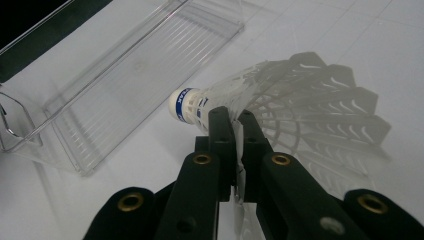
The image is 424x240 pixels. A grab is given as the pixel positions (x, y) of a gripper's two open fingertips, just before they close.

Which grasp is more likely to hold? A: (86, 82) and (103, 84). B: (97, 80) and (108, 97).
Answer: A

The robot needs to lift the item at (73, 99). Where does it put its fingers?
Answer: [[85, 78], [93, 99]]

